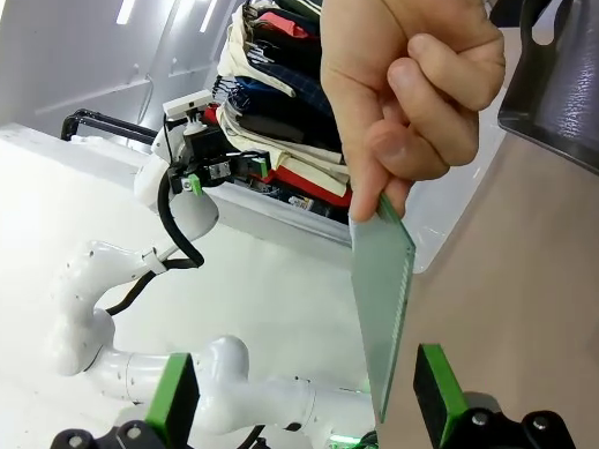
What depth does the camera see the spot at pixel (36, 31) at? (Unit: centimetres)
Approximately 176.6 centimetres.
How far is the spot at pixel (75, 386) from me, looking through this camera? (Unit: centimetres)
Looks like 239.2 centimetres.
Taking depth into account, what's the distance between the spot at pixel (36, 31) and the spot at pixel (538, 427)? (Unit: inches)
I'd say 98.5 inches.
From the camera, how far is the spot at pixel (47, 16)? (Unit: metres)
Estimated at 1.803 metres.
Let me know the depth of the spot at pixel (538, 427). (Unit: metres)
Approximately 0.083 metres.
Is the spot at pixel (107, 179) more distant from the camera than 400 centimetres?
No.
